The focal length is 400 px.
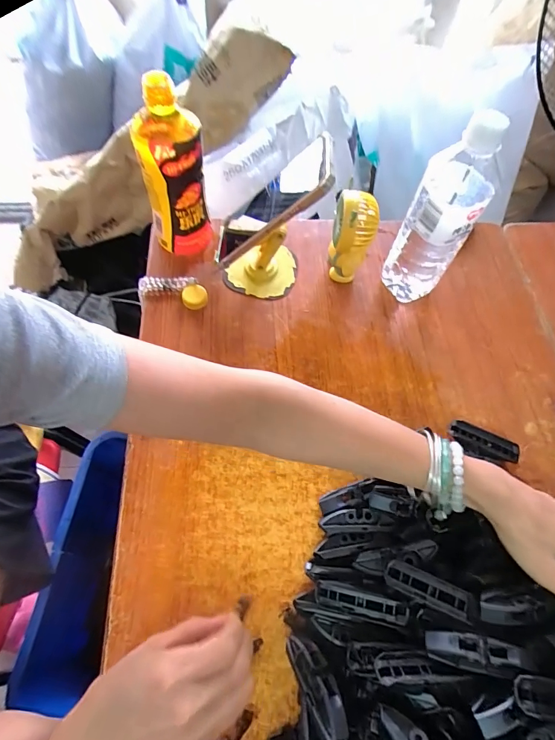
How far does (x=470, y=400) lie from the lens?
45.2 centimetres

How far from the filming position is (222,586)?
349 millimetres

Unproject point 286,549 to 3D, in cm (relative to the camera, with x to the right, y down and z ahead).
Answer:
(0.8, 16.5, 36.6)

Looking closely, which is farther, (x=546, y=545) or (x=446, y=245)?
(x=446, y=245)

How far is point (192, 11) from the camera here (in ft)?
3.053

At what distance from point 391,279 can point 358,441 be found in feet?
0.931

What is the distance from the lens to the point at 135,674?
0.253 meters

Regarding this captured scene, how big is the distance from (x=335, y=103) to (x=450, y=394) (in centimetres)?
56.1

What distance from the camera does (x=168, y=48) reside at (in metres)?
0.950

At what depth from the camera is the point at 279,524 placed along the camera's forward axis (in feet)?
1.229

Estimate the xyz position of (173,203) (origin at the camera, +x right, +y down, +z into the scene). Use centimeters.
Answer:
(-11.9, -19.0, 45.3)

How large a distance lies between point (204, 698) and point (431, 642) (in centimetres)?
16.4

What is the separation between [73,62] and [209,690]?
133.0 centimetres

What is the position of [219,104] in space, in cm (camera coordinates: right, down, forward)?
(-10.3, -47.4, 71.0)

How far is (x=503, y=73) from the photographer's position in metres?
0.787

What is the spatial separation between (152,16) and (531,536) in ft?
4.080

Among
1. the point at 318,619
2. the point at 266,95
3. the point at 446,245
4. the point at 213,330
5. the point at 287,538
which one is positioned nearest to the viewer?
the point at 318,619

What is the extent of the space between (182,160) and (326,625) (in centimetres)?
45.2

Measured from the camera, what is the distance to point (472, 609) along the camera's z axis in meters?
0.304

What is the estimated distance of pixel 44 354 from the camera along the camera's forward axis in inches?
8.75

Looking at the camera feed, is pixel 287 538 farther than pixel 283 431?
Yes

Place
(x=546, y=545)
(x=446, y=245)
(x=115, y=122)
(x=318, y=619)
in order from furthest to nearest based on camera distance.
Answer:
1. (x=115, y=122)
2. (x=446, y=245)
3. (x=318, y=619)
4. (x=546, y=545)
